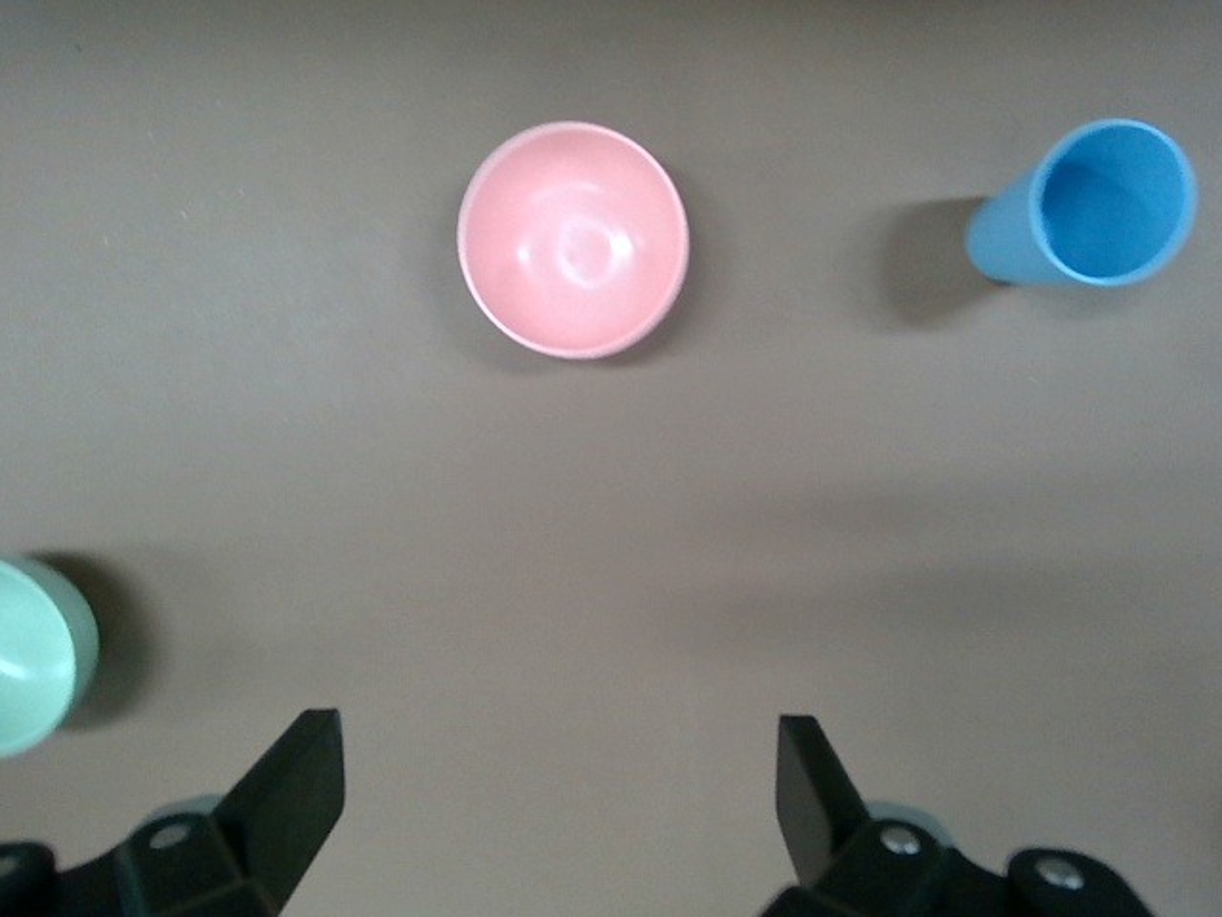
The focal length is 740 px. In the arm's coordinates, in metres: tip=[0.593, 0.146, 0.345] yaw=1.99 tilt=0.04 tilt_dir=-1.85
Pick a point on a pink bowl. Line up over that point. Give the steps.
Pink bowl: at (569, 220)
Where the gripper would land: (610, 501)
Offset right in the image ≈ -0.022 m
Offset up in the image ≈ 0.186 m
Image right, in the arm's axes = (cos(yaw), sin(yaw)) = (cos(1.99), sin(1.99)) = (-0.407, 0.913)
Image up, in the arm's axes = (-sin(yaw), cos(yaw)) = (-0.913, -0.407)
Move = offset right × image right + offset up × image up = -0.022 × (-0.407, 0.913) + 0.186 × (-0.913, -0.407) = (-0.161, -0.096) m
Target = tip + move = (0.593, 0.146) + (-0.161, -0.096) = (0.432, 0.050) m
Length of the move = √((-0.161)² + (-0.096)²) = 0.187 m
Lined up before the move (within 0.02 m)? 0.187 ≥ 0.02, so no
